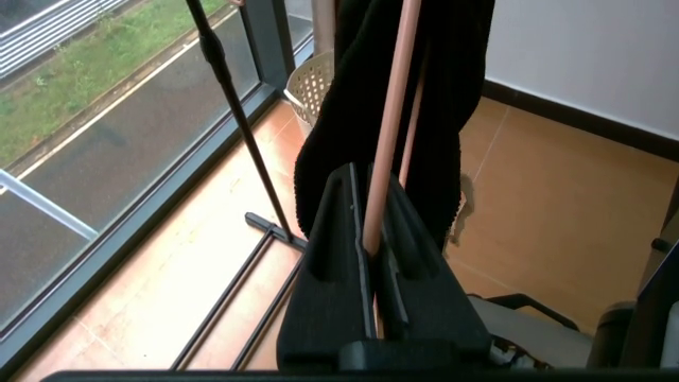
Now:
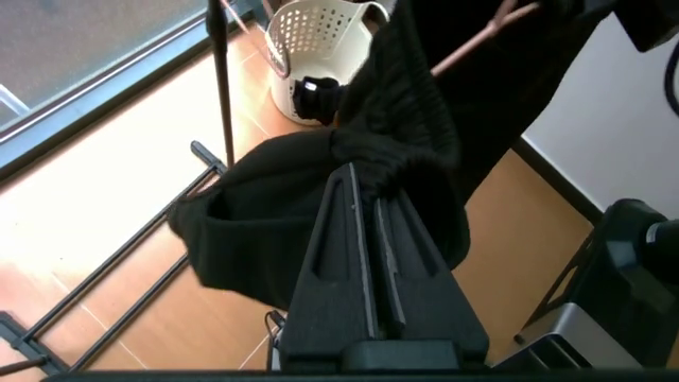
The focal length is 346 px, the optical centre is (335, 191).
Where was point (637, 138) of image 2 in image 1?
out of view
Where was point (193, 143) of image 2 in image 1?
[247, 215]
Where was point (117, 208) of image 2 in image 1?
[188, 294]
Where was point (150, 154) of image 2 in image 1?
[211, 236]
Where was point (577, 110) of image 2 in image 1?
[636, 57]
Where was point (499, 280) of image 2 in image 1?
[630, 276]
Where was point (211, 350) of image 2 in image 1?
out of view
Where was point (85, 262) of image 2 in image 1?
[166, 354]
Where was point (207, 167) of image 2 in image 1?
[264, 233]
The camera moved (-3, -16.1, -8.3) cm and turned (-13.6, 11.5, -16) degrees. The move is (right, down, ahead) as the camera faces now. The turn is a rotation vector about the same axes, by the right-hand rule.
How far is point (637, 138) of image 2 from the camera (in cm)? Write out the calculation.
Match in image 1: out of view, so can't triangulate
Depth by eye ≈ 127.3 cm
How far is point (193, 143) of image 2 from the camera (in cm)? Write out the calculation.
Match in image 1: (247, 215)
Lens distortion: small
With the camera's turn undone = (247, 215) rotated by (13.6, -11.5, 16) degrees = (174, 93)
Shift in y = 93 - 143 = -50 px
Pixels from centre = 93 - 191 = -98 px
Depth = (focal length · move down - pixels from centre · move ahead) / shift = (346 · (-16.1) - (-98) · (-8.3)) / (-50) = (-5570.6 - 813.4) / (-50) = -6384 / (-50) = 127.7 cm
